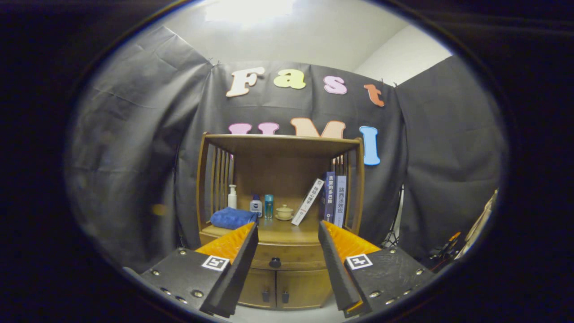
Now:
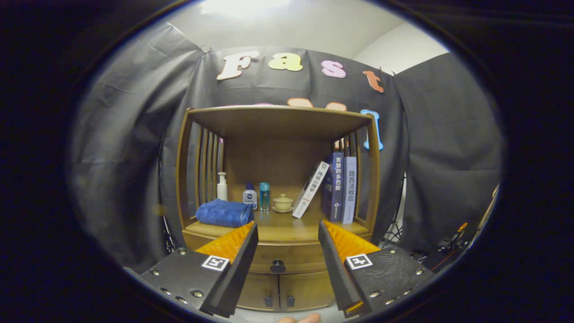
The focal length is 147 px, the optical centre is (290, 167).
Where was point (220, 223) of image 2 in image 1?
[230, 227]
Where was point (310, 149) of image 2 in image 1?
[310, 165]
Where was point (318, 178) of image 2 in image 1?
[314, 193]
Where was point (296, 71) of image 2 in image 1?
[299, 89]
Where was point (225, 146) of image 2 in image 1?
[235, 162]
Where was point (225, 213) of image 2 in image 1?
[235, 219]
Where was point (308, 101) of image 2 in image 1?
[310, 120]
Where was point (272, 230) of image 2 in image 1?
[273, 234]
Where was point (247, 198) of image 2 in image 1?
[253, 207]
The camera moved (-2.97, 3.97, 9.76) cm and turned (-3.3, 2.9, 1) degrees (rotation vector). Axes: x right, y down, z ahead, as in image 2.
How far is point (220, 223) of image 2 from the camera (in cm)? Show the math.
In image 1: (230, 227)
Lens distortion: too large to triangulate
Depth ≈ 36.8 cm
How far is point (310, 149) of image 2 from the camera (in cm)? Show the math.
In image 1: (310, 165)
Lens distortion: small
Corrected for the turn = (310, 165) rotated by (3.3, -2.9, -1) degrees = (302, 156)
Shift in x = 302 - 310 = -8 px, too small to triangulate
Depth ≈ 70.2 cm
